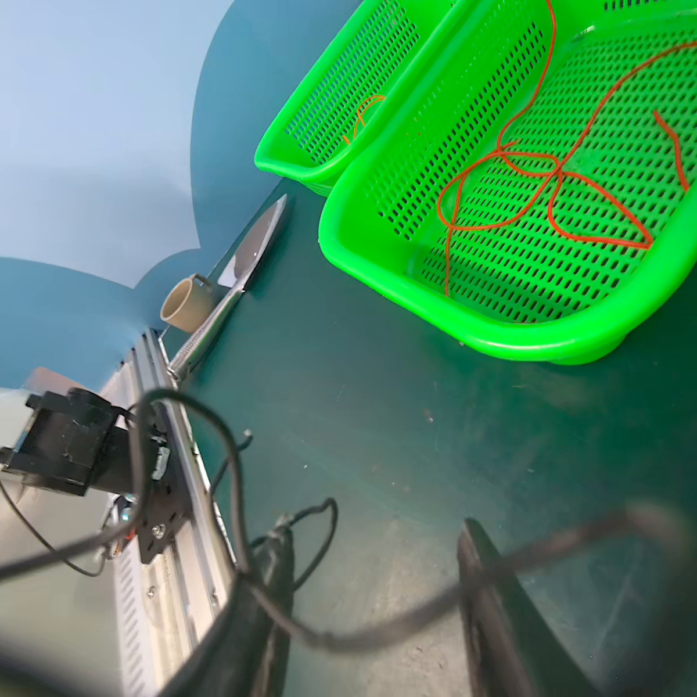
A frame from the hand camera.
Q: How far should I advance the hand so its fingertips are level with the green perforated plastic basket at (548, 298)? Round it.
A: 8 in
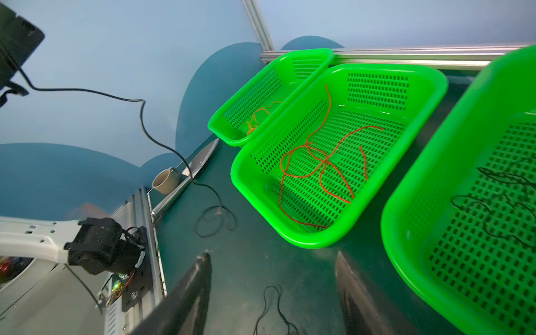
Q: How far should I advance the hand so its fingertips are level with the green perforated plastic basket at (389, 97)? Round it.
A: 14 in
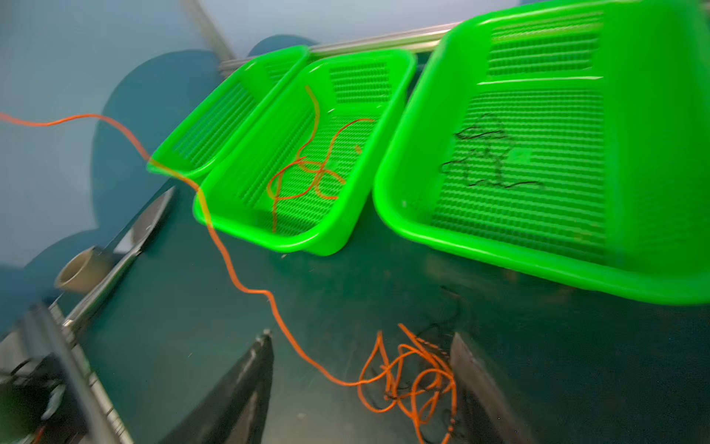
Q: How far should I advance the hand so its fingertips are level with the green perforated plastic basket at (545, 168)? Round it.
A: 10 in
